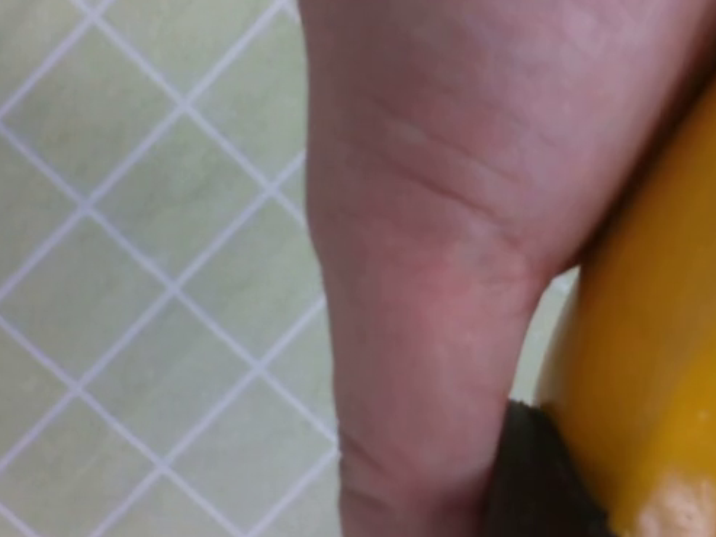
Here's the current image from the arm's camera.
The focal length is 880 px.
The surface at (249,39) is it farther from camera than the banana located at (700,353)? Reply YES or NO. YES
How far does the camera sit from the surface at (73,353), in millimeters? 308 millimeters
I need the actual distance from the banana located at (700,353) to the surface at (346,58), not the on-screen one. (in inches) 1.7 inches
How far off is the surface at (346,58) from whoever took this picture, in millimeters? 80 millimeters
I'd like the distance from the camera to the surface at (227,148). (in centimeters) 30.8 centimeters
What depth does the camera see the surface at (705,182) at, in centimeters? 8.6 centimeters
